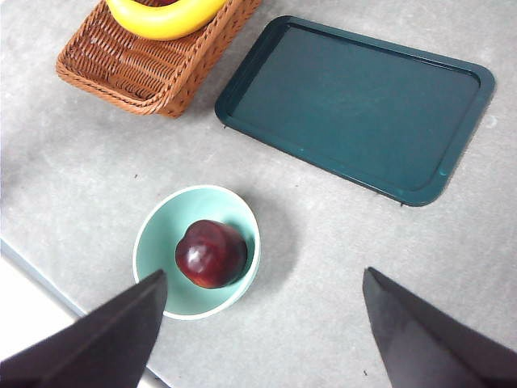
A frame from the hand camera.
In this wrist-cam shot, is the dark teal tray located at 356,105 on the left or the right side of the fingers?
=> right
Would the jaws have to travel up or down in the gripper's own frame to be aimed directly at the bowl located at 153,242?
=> down
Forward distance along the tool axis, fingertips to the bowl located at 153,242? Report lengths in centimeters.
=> 19.9
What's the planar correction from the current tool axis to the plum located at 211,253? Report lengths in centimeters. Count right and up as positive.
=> -4.6, -8.8
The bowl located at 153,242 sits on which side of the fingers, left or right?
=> left
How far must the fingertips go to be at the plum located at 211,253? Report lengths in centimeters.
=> 19.4
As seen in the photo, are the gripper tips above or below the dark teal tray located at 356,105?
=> Below
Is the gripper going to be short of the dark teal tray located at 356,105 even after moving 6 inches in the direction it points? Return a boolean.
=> True
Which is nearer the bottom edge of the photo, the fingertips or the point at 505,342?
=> The point at 505,342
